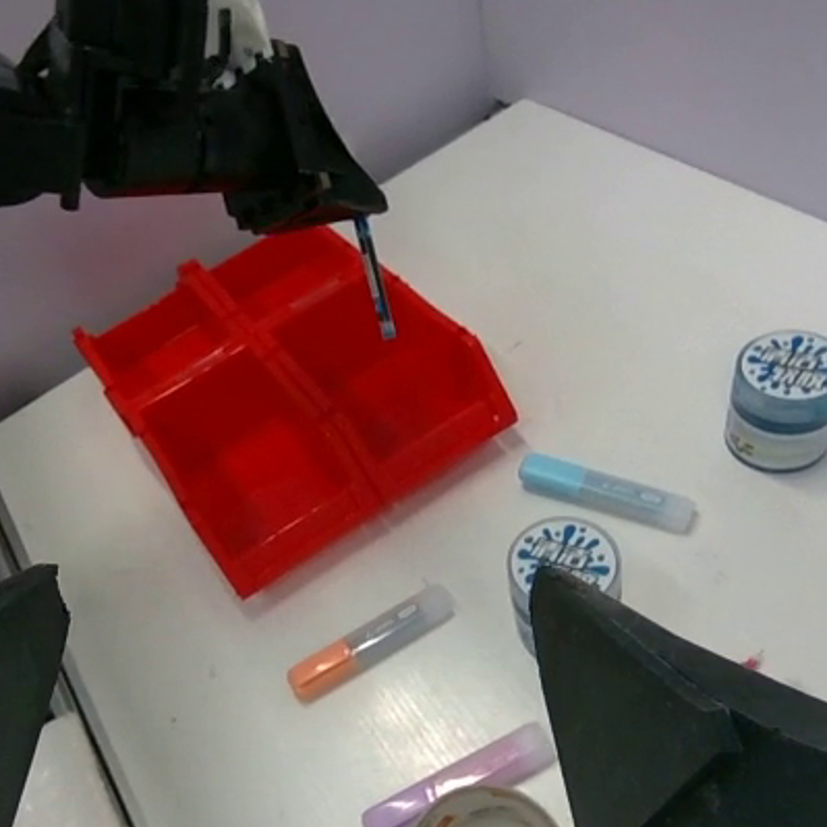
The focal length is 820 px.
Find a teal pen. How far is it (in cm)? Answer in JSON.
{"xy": [546, 475], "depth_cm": 57.1}
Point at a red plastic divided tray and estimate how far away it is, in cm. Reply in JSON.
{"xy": [372, 405], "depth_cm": 67.7}
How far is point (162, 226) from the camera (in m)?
0.830
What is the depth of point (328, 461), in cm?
61.2
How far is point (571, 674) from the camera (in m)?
0.124
